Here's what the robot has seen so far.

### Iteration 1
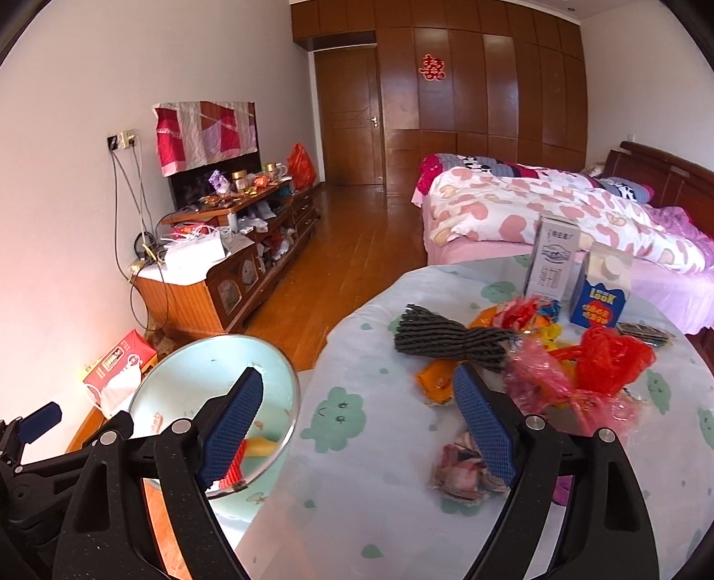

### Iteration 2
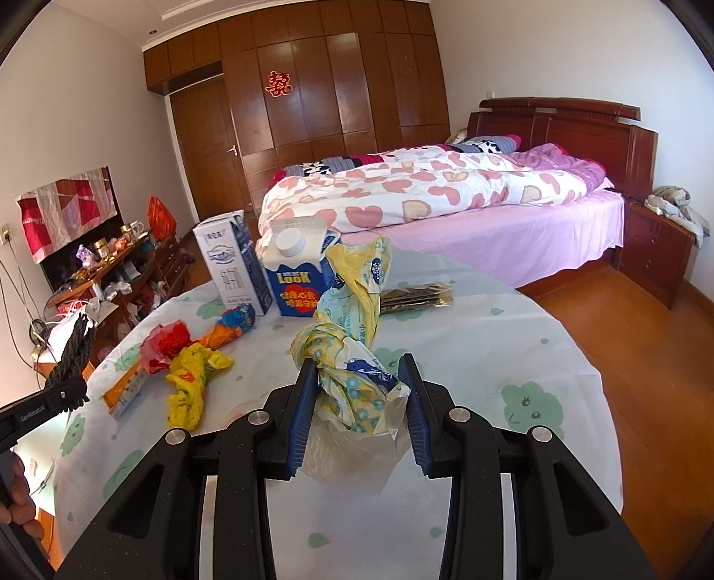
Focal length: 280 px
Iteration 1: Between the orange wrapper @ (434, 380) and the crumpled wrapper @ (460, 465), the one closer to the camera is the crumpled wrapper.
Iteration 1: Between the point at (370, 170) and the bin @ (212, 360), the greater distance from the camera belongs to the point at (370, 170).
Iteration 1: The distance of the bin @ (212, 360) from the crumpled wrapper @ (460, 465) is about 329 mm.
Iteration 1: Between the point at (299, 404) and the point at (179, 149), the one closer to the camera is the point at (299, 404).
